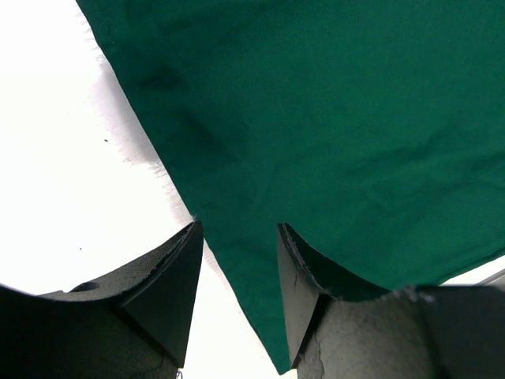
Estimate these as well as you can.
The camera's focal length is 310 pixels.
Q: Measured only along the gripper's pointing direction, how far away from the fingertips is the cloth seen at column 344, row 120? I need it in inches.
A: 3.3 inches.
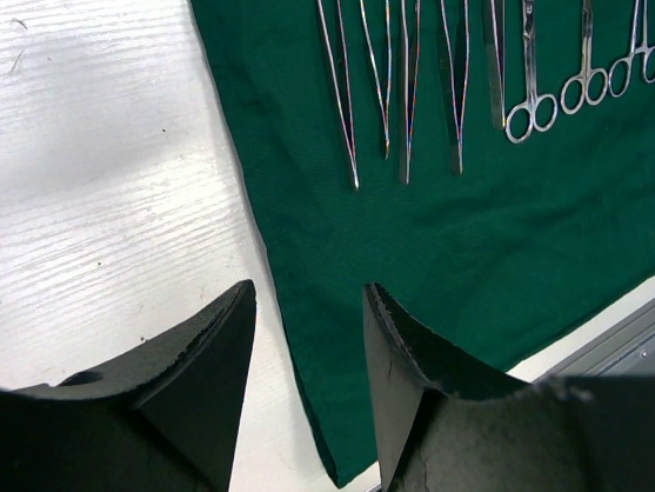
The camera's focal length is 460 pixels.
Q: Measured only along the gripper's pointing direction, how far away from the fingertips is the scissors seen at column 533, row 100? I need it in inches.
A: 8.2 inches.
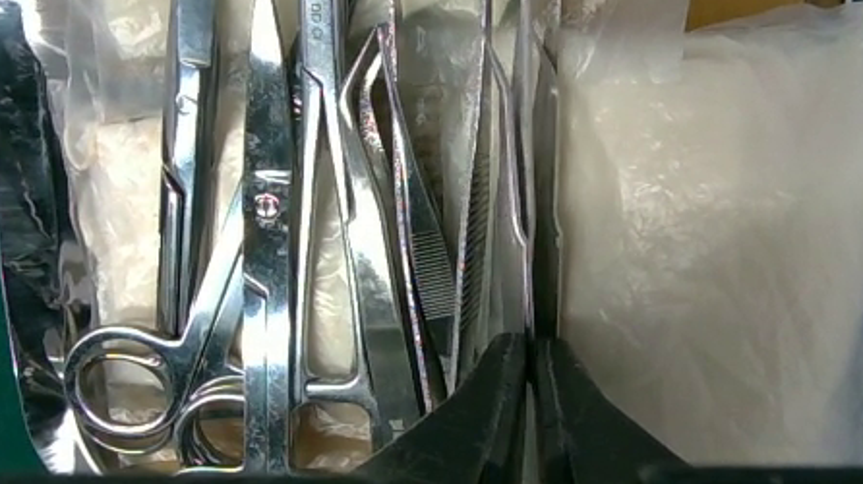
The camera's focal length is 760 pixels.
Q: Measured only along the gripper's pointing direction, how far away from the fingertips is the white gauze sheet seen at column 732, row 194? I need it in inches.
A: 0.4 inches.
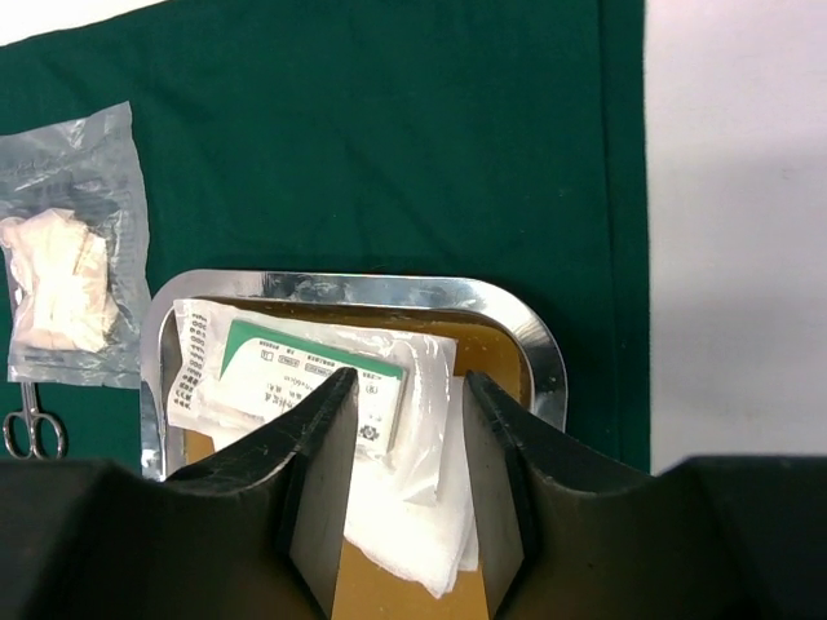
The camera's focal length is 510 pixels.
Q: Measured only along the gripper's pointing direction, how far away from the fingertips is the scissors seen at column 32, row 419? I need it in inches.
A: 2.1 inches.
